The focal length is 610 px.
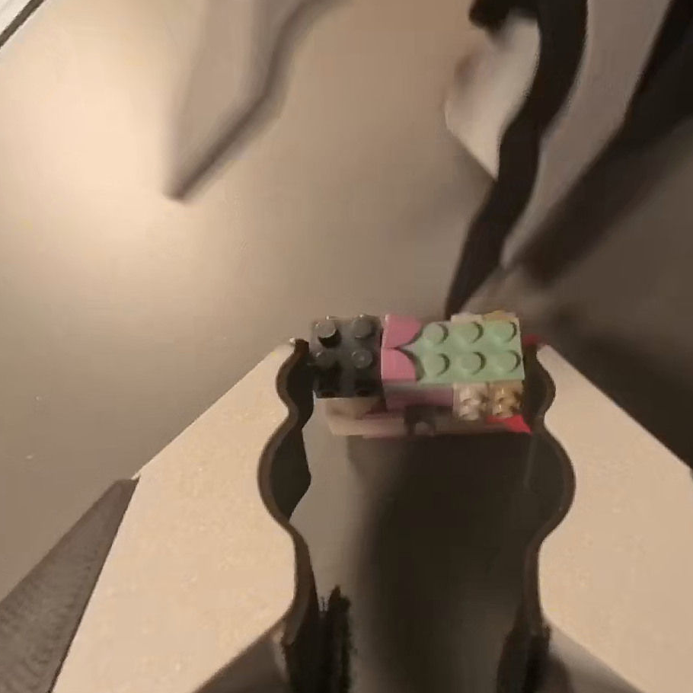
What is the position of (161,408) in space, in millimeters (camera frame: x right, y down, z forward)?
(-50, 19, 178)

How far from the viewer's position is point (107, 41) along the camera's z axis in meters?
0.248

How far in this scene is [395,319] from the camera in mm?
141

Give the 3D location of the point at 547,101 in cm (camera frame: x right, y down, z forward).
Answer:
(4.9, -5.7, 14.6)

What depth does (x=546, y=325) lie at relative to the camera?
0.182 meters

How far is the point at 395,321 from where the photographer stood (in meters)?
0.141

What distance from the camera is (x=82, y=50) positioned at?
0.808 ft

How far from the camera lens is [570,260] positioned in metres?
0.193

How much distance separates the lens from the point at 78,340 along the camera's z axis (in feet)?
0.623

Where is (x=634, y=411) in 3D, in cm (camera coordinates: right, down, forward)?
(8.4, 1.9, 16.7)

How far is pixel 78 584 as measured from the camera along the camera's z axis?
0.078 metres

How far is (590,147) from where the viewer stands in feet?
0.489
